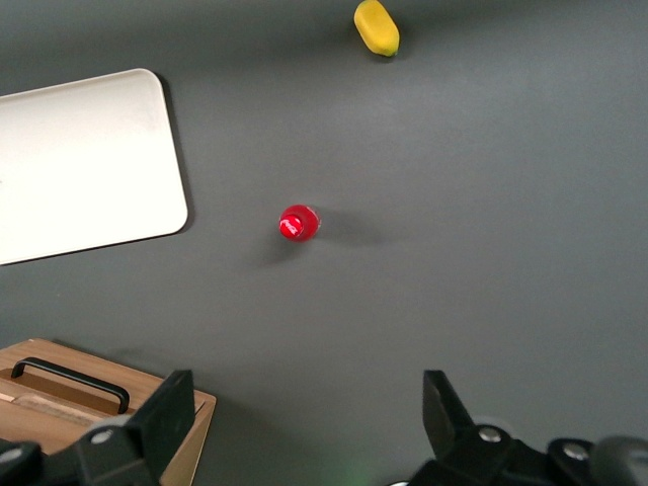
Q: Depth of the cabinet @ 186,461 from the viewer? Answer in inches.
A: 23.6 inches
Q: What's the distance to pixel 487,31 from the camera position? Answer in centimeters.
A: 61.3 centimeters
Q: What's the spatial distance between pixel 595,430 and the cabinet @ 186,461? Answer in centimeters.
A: 68.2 centimeters
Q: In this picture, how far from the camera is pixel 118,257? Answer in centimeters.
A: 65.3 centimeters
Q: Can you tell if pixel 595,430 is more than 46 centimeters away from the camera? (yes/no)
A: yes
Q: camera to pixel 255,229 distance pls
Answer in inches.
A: 25.4 inches
